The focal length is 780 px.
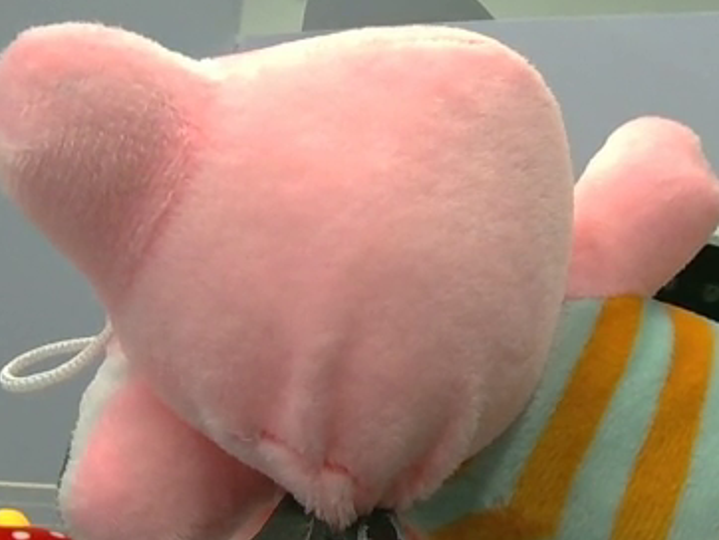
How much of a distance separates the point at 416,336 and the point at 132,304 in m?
0.038

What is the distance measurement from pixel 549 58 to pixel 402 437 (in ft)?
2.707

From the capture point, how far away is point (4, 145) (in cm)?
9.9

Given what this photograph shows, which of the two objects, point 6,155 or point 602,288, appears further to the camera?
point 602,288

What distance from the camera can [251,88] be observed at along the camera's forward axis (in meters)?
0.106

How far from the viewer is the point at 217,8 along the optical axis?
3.491ft

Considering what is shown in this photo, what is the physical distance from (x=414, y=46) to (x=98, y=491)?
0.076 m

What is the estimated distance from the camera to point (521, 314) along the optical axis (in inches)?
4.06

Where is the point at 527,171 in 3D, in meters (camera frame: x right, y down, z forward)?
(0.022, -0.013, 0.103)

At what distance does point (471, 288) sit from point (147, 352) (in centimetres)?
4.4

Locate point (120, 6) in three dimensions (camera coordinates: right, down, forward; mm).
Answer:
(-274, -300, 933)

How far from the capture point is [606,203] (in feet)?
0.468

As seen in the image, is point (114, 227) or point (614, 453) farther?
point (614, 453)

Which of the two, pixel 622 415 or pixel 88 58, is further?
pixel 622 415

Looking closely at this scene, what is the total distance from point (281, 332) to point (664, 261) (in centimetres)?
8.1

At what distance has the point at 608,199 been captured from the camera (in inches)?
5.62

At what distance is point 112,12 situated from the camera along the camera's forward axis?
0.927 metres

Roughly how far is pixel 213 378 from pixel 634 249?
0.268 feet

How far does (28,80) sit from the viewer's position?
0.324 feet

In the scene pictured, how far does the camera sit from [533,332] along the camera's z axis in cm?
10.6

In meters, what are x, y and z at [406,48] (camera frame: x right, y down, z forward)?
(0.006, -0.029, 0.105)
